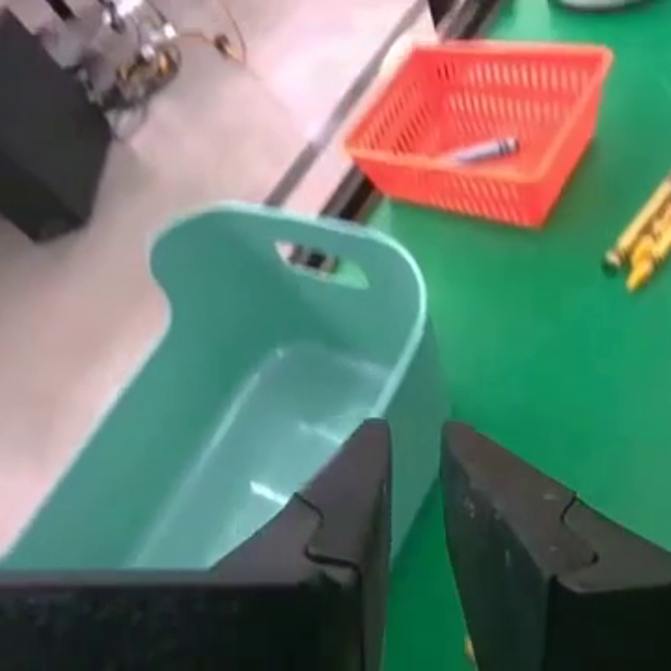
**Counting the grey-blue crayon seen at (498, 148) and the yellow-gold crayon seen at (651, 211), how many lie further right in the image than the yellow-gold crayon seen at (651, 211): one or none?**
None.

**A bar sliding in from the left side of the image would reach which one last, the yellow-gold crayon seen at (651, 211) or the grey-blue crayon seen at (498, 148)?**
The yellow-gold crayon.

